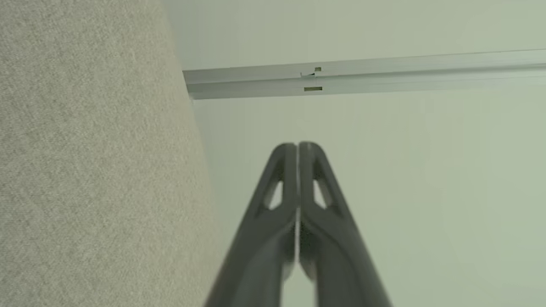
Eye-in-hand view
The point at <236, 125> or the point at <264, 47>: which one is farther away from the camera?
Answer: I'd go with the point at <236, 125>.
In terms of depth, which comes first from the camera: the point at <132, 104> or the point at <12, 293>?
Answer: The point at <12, 293> is nearer the lens.
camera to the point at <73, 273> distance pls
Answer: 221 mm from the camera.
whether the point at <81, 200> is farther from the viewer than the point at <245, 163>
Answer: no
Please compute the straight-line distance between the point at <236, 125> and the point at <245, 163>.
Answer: Close to 94 mm.
